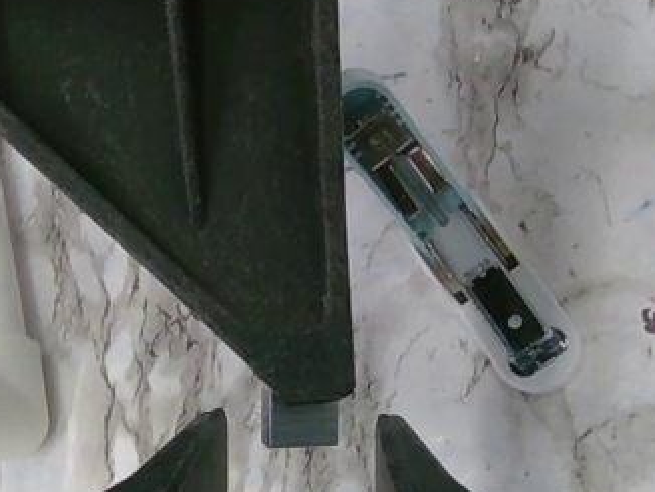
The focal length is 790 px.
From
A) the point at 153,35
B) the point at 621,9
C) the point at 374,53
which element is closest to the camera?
the point at 153,35

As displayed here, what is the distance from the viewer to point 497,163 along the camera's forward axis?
276 mm

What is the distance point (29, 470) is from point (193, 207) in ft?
0.829

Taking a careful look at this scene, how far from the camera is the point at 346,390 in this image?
13.0 cm

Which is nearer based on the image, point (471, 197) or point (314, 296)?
point (314, 296)

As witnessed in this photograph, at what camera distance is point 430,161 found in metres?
0.243

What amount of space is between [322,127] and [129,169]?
0.100ft

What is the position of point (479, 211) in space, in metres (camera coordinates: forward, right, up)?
(0.248, 0.047, 0.010)

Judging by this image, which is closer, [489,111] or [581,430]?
[581,430]

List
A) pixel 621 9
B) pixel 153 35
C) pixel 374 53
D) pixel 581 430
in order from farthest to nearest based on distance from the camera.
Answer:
pixel 374 53, pixel 621 9, pixel 581 430, pixel 153 35

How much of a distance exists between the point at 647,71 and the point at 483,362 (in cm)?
10.9

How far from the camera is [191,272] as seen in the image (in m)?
0.125

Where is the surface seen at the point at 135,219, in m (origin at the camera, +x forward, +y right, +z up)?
(0.124, -0.030, 0.004)

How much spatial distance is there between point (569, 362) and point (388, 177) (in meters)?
0.079

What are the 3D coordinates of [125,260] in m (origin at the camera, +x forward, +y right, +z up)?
(0.337, -0.086, -0.006)

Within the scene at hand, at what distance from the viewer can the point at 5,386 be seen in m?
0.307

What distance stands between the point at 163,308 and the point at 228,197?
0.206m

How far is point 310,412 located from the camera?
134 millimetres

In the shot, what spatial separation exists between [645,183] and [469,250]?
0.196ft

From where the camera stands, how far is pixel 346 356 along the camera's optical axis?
128 mm

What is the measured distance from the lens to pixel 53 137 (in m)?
0.122

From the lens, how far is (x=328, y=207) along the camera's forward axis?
124 millimetres
